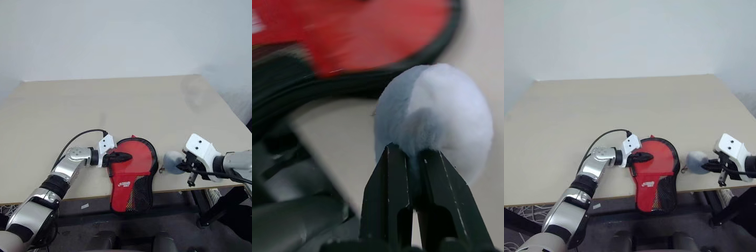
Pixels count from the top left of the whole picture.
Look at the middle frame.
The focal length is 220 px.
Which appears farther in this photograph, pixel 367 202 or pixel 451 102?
pixel 451 102

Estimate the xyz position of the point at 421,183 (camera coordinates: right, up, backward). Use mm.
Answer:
(15, -19, -73)

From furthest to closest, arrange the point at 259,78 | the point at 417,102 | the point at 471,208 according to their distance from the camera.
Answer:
the point at 259,78, the point at 417,102, the point at 471,208

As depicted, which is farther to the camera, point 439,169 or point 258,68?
point 258,68

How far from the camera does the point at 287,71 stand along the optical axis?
7.22 inches

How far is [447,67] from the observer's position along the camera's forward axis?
104 mm

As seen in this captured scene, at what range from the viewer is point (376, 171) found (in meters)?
0.075

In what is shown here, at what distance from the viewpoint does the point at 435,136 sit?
0.084 meters

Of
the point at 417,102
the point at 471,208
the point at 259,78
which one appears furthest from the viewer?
the point at 259,78

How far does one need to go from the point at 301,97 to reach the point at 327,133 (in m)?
0.038

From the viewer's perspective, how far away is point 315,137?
0.613 feet

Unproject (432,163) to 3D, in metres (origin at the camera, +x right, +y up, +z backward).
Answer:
(0.019, -0.013, -0.074)

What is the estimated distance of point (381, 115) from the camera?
0.102 meters

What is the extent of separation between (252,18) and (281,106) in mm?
86

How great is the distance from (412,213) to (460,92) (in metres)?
0.060

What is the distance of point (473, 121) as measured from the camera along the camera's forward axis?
0.097 meters

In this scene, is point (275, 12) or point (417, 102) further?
point (275, 12)

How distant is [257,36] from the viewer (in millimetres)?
189

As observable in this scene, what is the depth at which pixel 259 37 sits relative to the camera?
0.189 m

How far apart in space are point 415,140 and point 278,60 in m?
0.156

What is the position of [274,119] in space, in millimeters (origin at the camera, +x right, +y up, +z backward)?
(-90, 6, -190)

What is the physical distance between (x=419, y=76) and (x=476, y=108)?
3.1cm

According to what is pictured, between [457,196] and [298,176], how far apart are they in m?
0.808
